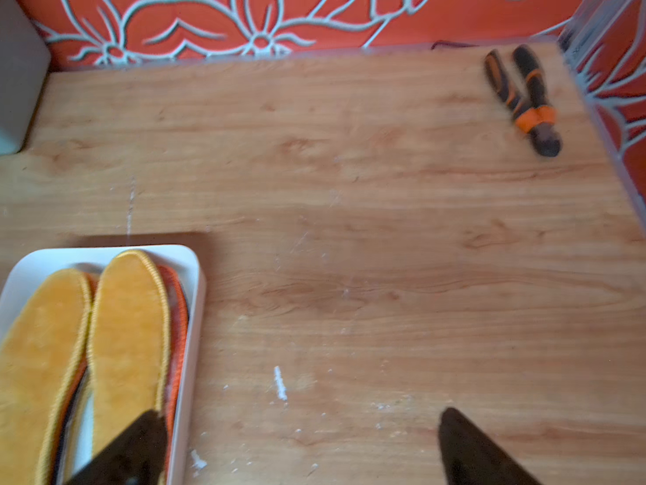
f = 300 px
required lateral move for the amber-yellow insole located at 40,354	Left
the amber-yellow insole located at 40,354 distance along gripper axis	133 mm
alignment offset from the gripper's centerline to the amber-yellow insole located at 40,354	230 mm left, then 100 mm down
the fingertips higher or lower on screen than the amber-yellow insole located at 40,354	Lower
